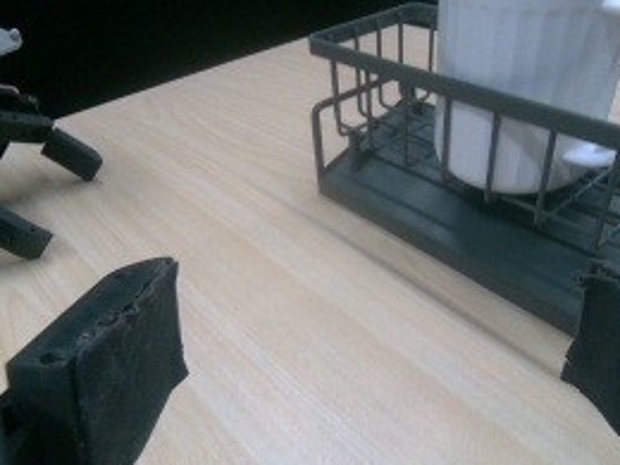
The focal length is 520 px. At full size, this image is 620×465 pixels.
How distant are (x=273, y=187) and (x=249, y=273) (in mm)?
93

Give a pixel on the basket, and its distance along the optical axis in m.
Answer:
(382, 177), 0.327 m

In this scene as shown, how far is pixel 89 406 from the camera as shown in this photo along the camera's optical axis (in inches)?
2.55

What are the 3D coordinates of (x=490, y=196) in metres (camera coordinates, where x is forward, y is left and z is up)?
(0.246, -0.087, 0.017)

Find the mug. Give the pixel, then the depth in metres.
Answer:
[528,70], 0.208 metres

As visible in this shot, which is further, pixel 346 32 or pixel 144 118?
pixel 144 118

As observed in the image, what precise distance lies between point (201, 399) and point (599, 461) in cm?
16.3

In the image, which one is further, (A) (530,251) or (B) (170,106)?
(B) (170,106)

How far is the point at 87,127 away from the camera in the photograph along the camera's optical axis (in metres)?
0.487

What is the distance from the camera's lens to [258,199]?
35.8cm

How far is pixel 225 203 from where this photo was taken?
1.178 ft

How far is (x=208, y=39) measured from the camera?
103.4cm

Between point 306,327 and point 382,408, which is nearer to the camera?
point 382,408

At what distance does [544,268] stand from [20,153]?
425 millimetres

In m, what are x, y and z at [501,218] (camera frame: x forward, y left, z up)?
(0.275, -0.103, 0.008)

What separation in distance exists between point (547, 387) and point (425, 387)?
0.051 m

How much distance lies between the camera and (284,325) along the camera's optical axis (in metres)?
0.260

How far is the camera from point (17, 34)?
1.061 feet

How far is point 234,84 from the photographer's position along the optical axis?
0.541 meters
